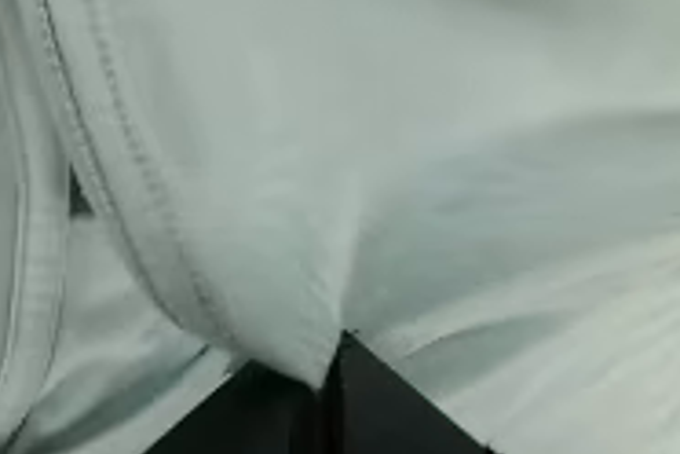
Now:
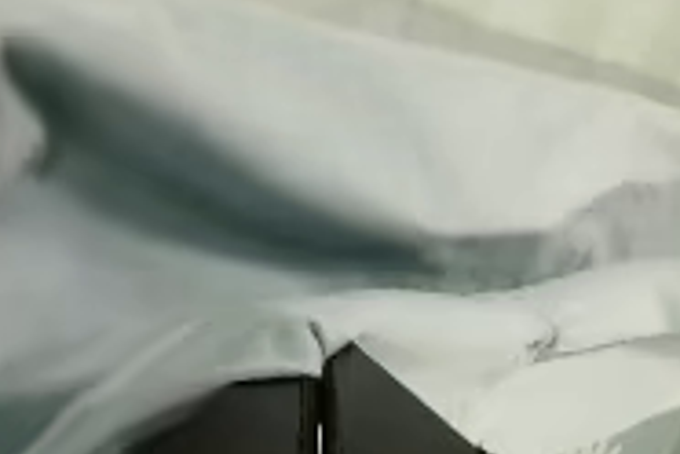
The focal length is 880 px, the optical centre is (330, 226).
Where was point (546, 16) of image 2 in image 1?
out of view
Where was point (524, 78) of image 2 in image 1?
out of view
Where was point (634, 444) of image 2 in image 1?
out of view
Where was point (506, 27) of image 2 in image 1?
out of view
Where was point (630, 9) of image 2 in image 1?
out of view
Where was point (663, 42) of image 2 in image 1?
out of view
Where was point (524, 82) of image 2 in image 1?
out of view
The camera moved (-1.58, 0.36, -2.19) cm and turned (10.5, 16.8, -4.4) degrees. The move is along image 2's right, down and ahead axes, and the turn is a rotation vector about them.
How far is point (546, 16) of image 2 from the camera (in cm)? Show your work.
Match in image 1: out of view, so can't triangulate
Depth ≈ 31.7 cm
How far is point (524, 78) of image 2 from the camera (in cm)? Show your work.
Match in image 1: out of view, so can't triangulate
Depth ≈ 31.8 cm
